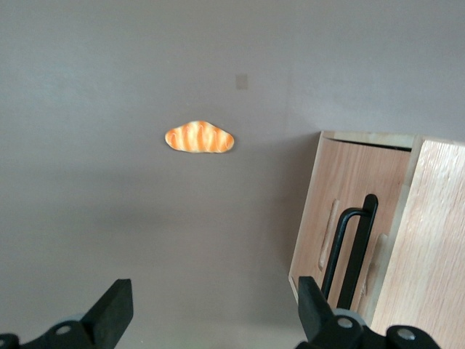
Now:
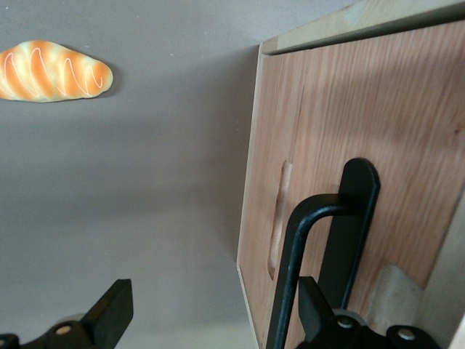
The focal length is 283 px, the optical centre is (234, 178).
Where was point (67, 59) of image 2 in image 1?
[214, 132]
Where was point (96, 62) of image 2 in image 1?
[227, 134]
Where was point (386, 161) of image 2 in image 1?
[380, 194]
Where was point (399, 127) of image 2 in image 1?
[385, 181]
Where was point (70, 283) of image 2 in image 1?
[175, 271]
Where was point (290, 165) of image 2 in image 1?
[338, 201]
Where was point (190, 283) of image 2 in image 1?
[254, 285]
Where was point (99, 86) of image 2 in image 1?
[227, 147]
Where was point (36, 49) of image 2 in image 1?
[200, 126]
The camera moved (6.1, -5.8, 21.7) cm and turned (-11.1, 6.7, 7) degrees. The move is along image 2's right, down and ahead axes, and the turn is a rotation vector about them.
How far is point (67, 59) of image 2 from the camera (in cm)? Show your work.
Match in image 1: (214, 132)
Lens distortion: small
Without the rotation = (214, 132) rotated by (11.1, -6.7, -7) degrees = (169, 77)
Shift in x = 169 - 67 = 102 px
Pixels from centre = 169 - 234 = -65 px
Depth = (focal length · move right - pixels from centre · move ahead) / shift = (283 · 6.1 - (-65) · 21.7) / 102 = (1726.3 - (-1410.5)) / 102 = 3136.8 / 102 = 30.8 cm
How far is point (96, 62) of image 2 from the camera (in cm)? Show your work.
Match in image 1: (227, 134)
Lens distortion: small
Without the rotation = (227, 134) rotated by (11.1, -6.7, -7) degrees = (183, 78)
Shift in x = 183 - 96 = 87 px
Pixels from centre = 183 - 234 = -51 px
Depth = (focal length · move right - pixels from centre · move ahead) / shift = (283 · 6.1 - (-51) · 21.7) / 87 = (1726.3 - (-1106.7)) / 87 = 2833 / 87 = 32.6 cm
